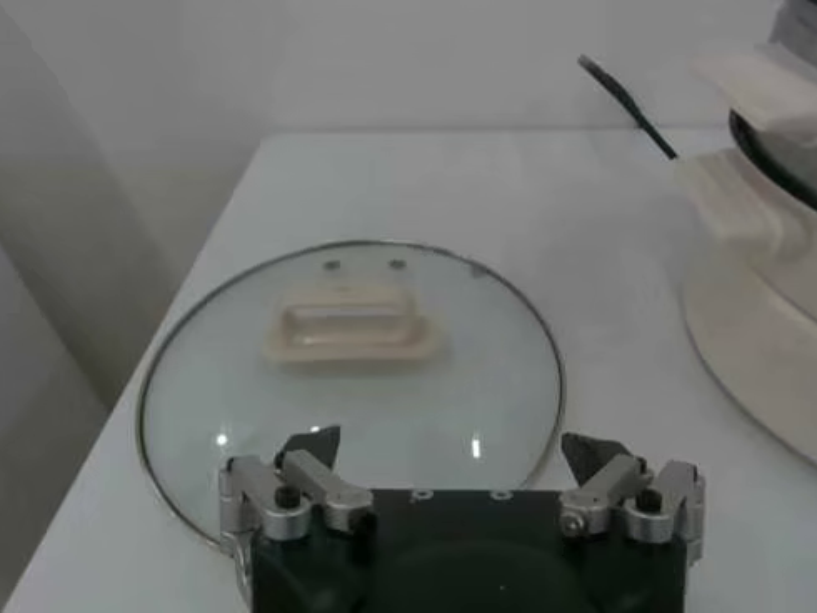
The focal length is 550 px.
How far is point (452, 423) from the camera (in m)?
0.34
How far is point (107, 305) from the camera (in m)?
0.82
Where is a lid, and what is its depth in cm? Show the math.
Pixel: (374, 337)
Endpoints: (136, 417), (553, 342)
Apparent span = sqrt((553 - 136)^2 + (417 - 342)^2) = 424 px
Physical span: about 28.0 cm
Depth = focal length * physical span / apparent span = 550 * 28.0 / 424 = 36.3 cm
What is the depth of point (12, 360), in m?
0.61
